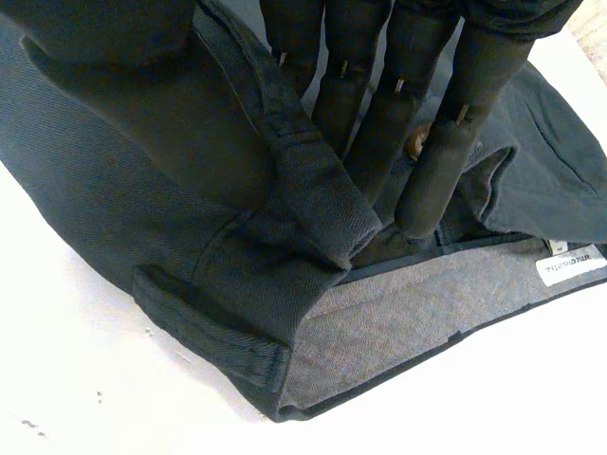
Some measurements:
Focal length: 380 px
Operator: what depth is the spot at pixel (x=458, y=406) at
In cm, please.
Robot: 21.9 centimetres
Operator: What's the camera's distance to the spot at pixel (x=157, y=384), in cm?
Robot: 16.3 centimetres
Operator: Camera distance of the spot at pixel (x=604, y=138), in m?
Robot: 0.509 metres
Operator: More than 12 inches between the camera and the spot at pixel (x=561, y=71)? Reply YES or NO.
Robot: YES
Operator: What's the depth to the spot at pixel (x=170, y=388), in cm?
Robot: 16.4 centimetres
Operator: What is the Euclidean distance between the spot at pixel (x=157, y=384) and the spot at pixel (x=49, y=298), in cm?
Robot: 6.0 centimetres
